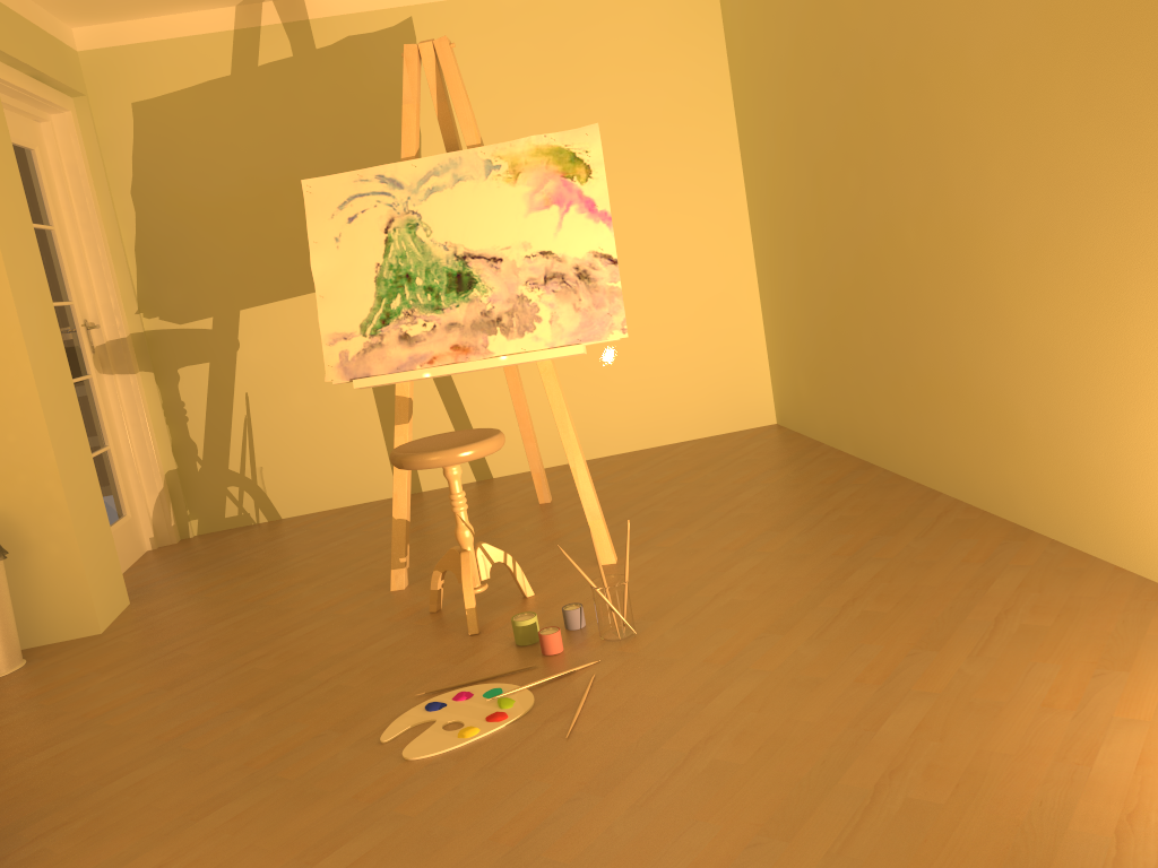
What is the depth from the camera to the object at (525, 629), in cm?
279.4
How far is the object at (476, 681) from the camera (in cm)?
258.2
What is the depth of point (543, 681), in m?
2.500
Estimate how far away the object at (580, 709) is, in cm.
234.5
